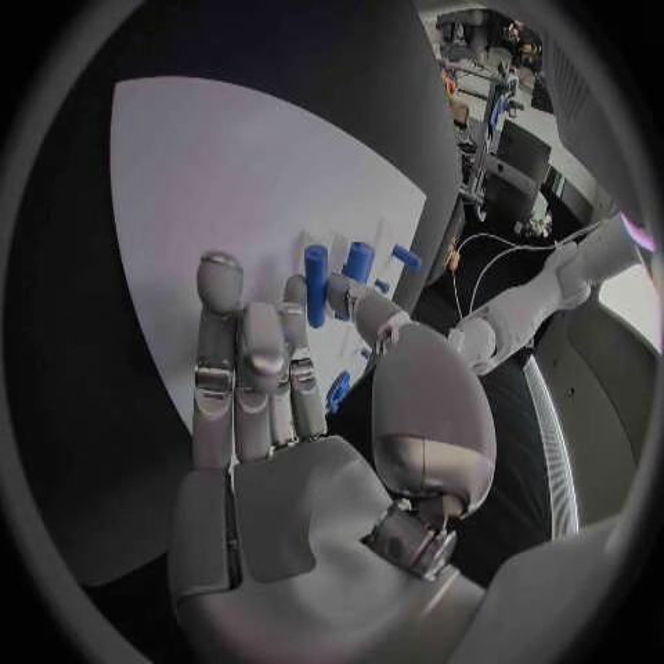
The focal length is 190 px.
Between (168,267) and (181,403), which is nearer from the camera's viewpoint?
(168,267)

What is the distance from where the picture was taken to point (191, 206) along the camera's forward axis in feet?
0.234

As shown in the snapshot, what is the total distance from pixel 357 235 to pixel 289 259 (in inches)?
3.35

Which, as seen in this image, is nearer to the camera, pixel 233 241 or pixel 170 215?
pixel 170 215

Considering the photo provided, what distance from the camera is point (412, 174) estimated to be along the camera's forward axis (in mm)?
217

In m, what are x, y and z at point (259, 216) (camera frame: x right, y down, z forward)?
(-0.042, -0.057, 0.103)

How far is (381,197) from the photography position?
184 mm

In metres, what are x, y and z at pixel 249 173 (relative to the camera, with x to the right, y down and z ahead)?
(-0.043, -0.071, 0.085)

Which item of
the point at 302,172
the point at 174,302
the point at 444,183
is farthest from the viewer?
the point at 444,183

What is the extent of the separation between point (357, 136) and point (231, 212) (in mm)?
116

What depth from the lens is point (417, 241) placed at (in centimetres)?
35.2

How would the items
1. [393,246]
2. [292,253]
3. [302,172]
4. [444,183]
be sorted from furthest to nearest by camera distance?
[444,183] > [393,246] > [292,253] > [302,172]

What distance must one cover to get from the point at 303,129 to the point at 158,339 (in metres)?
0.138

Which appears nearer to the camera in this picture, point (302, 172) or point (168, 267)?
point (168, 267)

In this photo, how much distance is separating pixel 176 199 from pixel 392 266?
0.299m

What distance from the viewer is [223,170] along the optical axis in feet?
0.244

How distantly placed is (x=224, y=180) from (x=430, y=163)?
1.096 ft

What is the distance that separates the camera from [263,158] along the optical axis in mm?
86

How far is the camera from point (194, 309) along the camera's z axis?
0.318 ft

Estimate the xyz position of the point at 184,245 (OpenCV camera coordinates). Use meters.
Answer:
(-0.075, -0.036, 0.077)

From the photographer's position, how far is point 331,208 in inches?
5.60

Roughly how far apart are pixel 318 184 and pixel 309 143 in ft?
0.087

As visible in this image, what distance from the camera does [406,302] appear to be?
52.3 cm
